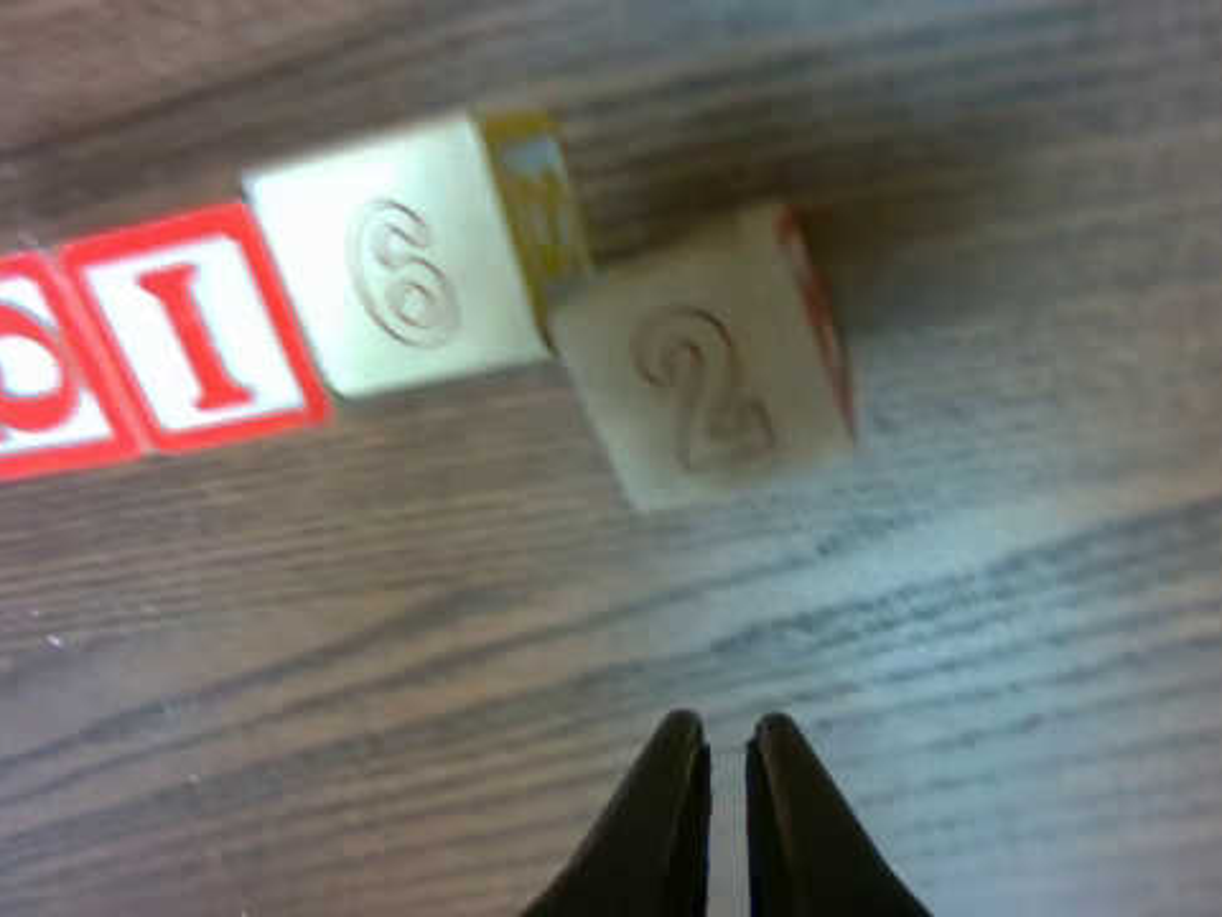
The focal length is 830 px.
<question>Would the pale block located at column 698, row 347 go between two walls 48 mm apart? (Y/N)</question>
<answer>Y</answer>
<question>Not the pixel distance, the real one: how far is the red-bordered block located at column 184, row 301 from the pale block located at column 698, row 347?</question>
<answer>My estimate is 66 mm.</answer>
